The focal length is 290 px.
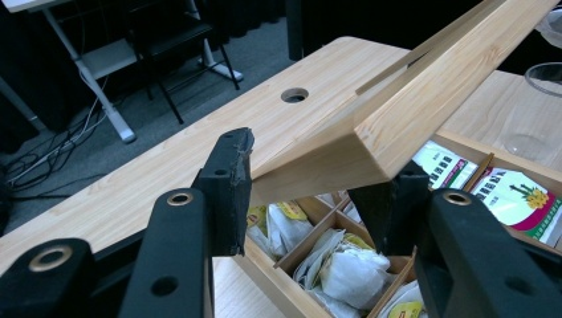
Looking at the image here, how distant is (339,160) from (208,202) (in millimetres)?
37

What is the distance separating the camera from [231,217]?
8.3 centimetres

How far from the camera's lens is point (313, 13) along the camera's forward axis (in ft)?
4.295

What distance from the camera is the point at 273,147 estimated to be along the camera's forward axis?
16.63 inches

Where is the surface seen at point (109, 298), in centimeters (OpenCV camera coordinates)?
(-3.9, 3.1, 6.4)

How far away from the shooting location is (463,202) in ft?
0.240

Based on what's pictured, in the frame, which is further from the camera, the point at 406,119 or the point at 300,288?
the point at 300,288

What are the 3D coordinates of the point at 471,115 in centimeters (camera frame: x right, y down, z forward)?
(27.4, -6.3, 41.1)

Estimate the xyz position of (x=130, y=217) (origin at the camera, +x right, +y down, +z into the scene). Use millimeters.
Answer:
(-191, 74, 364)

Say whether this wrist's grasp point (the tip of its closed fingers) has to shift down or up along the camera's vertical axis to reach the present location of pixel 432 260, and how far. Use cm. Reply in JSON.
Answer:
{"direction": "down", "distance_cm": 2.5}

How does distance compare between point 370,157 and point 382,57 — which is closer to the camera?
point 370,157

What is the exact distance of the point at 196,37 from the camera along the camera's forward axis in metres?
1.517

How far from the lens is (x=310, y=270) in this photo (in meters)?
0.214

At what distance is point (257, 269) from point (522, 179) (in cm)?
23.6

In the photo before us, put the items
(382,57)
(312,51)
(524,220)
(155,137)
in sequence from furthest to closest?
(155,137), (312,51), (382,57), (524,220)

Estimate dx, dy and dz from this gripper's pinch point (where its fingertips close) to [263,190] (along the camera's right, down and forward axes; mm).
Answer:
(-18, 11, 13)

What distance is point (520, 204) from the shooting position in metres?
0.231

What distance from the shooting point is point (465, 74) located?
7.7cm

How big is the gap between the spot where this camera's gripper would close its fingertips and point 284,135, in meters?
0.329

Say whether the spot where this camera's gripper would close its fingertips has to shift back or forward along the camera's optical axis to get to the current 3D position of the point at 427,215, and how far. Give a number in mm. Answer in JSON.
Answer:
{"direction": "back", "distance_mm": 34}

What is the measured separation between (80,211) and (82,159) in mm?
1434

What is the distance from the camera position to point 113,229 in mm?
354

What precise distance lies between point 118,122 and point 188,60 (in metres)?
0.848

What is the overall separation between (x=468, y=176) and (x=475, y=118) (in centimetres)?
19.3

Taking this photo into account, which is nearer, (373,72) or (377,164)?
(377,164)

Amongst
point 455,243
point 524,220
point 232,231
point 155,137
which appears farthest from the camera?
point 155,137

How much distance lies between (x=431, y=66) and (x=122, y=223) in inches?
15.23
